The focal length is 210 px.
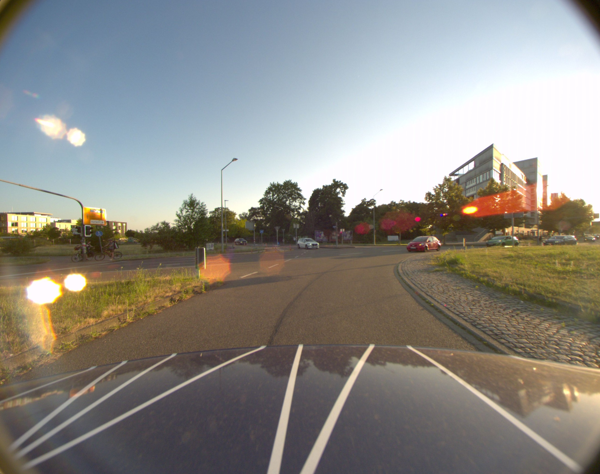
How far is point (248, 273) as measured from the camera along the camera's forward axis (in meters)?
10.0

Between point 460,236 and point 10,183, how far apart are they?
266 feet

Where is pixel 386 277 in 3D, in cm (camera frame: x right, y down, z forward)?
(335, 149, 823)

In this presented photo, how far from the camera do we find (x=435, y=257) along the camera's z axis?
14.0m

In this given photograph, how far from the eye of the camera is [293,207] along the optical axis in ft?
237

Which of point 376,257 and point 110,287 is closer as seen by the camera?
point 110,287

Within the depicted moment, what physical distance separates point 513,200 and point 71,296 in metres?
55.3

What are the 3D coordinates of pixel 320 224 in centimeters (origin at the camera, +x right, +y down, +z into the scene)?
(478, -357, 5216)

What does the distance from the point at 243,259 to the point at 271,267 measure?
6397mm

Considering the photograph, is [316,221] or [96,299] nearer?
[96,299]

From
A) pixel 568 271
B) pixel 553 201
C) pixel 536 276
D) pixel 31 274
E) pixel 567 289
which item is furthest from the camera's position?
pixel 553 201

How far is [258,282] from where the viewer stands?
8.02 m

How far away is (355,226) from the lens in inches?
2327

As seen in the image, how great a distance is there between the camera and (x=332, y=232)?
2094 inches

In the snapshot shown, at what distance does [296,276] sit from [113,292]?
589 cm

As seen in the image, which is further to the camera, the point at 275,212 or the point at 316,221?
the point at 275,212

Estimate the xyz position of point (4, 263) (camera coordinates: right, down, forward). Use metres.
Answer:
(-23.75, 1.94, 16.88)

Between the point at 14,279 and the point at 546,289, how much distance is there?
20450mm

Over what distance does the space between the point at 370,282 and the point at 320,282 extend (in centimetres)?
177

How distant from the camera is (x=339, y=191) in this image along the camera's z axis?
50409 mm

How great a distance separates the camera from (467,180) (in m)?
77.9

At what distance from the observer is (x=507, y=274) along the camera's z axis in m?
6.91

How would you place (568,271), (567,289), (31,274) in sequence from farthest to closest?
(31,274) > (568,271) > (567,289)
